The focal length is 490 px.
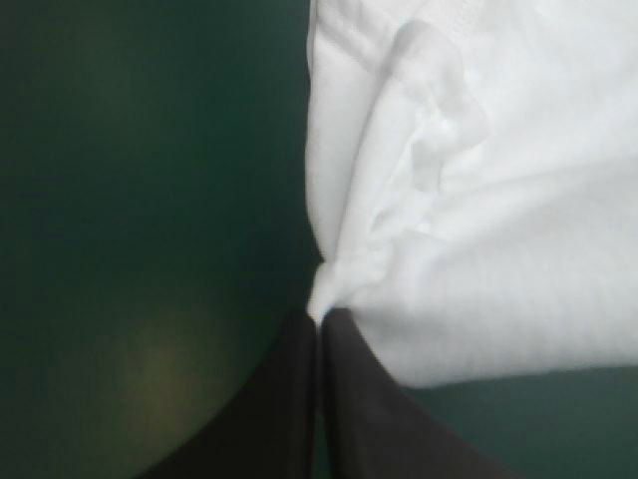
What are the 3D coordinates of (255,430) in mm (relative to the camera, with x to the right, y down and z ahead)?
(-8, 30, 70)

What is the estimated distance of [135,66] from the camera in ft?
0.79

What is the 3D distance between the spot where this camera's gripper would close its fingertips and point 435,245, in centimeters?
9.3

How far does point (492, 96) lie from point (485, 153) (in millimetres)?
25

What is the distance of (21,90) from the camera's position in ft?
0.80

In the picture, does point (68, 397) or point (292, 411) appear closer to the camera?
point (292, 411)

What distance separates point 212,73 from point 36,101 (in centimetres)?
8.8

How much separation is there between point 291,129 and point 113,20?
10.5cm

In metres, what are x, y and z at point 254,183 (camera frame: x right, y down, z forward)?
(-0.028, -0.015, 0.229)

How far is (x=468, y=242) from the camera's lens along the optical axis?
0.664 feet

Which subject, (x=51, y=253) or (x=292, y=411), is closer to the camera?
(x=292, y=411)

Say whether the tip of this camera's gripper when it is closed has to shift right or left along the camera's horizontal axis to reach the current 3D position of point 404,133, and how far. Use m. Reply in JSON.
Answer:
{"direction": "right", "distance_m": 0.034}

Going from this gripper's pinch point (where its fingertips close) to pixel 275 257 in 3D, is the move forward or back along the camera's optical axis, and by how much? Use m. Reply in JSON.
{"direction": "forward", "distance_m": 0.103}

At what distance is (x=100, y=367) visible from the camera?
8.81 inches

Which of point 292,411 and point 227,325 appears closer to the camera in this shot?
point 292,411

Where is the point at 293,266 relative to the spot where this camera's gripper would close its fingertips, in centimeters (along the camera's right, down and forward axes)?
(-1.1, -0.8, 10.2)

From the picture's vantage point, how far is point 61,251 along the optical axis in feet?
0.76

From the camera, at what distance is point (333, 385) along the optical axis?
87mm

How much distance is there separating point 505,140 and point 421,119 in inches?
1.54

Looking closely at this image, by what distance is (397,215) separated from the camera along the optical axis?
0.646 ft

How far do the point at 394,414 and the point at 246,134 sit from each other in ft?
0.58

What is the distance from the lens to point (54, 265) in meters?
0.23

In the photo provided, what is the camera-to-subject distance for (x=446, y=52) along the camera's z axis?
20.9 centimetres

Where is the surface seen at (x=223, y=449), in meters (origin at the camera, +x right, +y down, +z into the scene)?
(-0.012, 0.031, 0.065)
